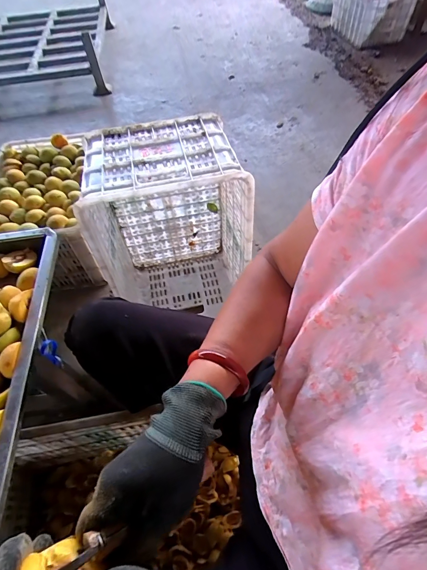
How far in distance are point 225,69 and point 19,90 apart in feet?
3.896

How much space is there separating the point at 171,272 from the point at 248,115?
1047 mm

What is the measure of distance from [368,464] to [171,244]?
0.921 meters

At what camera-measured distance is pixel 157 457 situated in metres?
0.251

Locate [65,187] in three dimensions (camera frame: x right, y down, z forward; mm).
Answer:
(-458, -300, 1007)

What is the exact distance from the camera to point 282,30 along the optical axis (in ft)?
7.268

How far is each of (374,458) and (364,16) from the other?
9.122 ft

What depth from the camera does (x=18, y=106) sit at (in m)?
1.834

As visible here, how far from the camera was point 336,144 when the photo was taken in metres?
1.531

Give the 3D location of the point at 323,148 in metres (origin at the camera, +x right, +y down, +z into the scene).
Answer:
(0.513, -0.635, 1.518)

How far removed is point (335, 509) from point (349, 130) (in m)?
1.728

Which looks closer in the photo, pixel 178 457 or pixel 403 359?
pixel 403 359

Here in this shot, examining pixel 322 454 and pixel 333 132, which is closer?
pixel 322 454

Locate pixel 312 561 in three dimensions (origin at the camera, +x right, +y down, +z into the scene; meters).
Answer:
(0.095, 0.267, 0.315)

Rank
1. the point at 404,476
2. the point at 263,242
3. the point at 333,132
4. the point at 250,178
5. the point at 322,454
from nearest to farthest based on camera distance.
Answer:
1. the point at 404,476
2. the point at 322,454
3. the point at 250,178
4. the point at 263,242
5. the point at 333,132

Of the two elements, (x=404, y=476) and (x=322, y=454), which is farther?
(x=322, y=454)

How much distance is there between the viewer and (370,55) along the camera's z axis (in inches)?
80.82

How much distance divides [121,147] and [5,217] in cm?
48.7

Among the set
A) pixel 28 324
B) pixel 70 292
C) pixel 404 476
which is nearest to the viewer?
pixel 404 476

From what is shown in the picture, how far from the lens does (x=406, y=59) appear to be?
2053 mm

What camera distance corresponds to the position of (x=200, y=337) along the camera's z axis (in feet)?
1.619

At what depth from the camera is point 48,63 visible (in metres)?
1.899

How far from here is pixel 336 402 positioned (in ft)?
0.916
